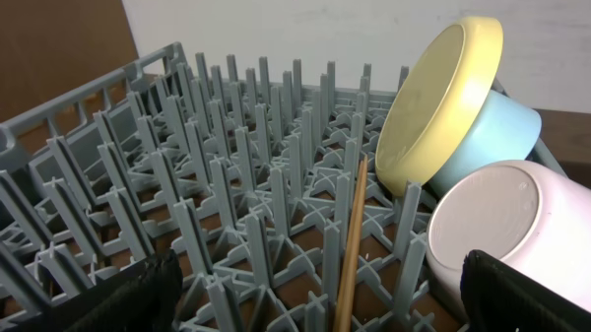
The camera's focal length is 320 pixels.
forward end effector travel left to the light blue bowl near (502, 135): 17.2 cm
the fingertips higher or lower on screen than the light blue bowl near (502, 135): lower
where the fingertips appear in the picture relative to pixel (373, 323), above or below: above
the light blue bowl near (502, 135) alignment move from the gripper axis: right by 15.2 cm, down by 2.9 cm
